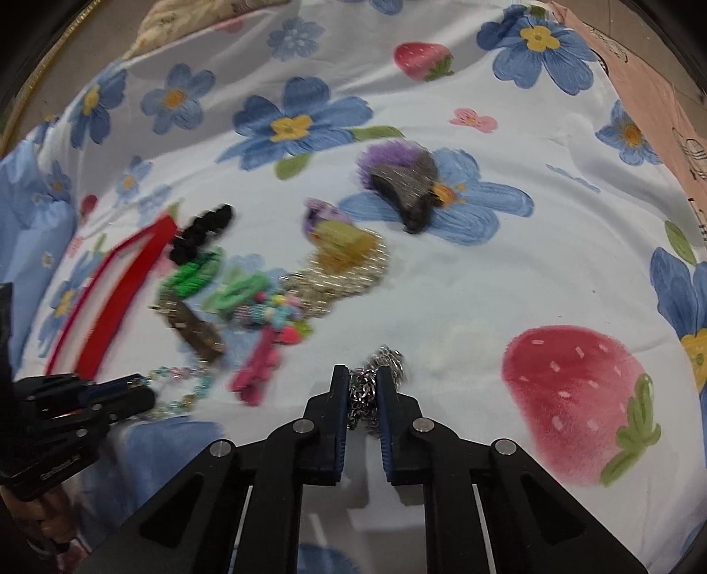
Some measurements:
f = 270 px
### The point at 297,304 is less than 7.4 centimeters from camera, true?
No

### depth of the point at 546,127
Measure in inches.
11.7

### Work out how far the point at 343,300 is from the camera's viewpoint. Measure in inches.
7.1

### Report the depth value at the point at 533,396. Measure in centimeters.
11.2

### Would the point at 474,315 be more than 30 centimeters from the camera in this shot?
No

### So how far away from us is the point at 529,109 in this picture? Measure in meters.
0.305

